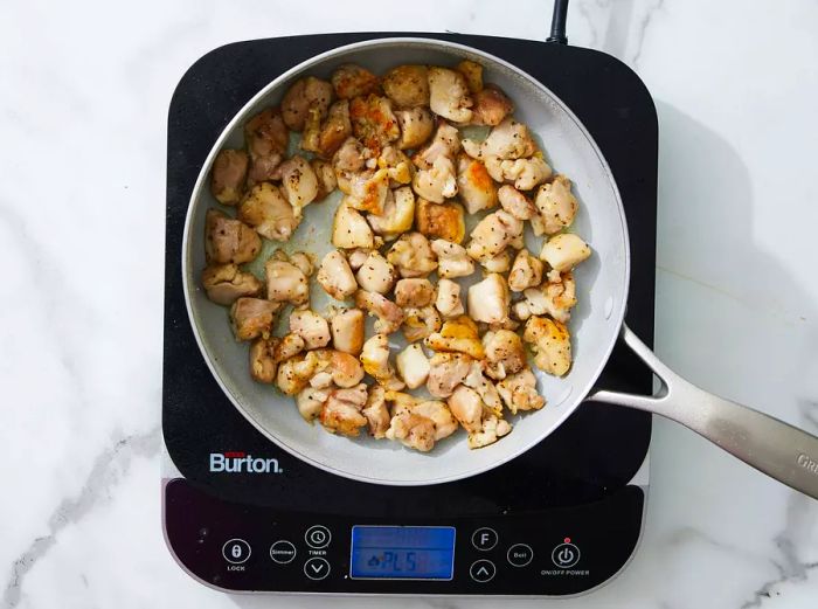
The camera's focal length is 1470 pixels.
The black control panel lies at roughly 93.6 cm from the camera.
The distance from the portable induction burner located at 410,525 to the digital display screen located at 402,552 is 1.9 cm.
In this image, the depth of the pan rim is roughly 88.7 cm.
The digital display screen has a depth from the camera of 94.0 cm.
In this image, the depth of the seared chicken chunk located at 269,213 is roughly 92.5 cm.
Along the camera's viewing axis, the cooked chicken piece located at 265,145 is 92.4 cm out.
The portable induction burner is at a depth of 93.6 cm.
Seen from the camera, the spot at pixel 29,410 lies at a depth of 96.8 cm.
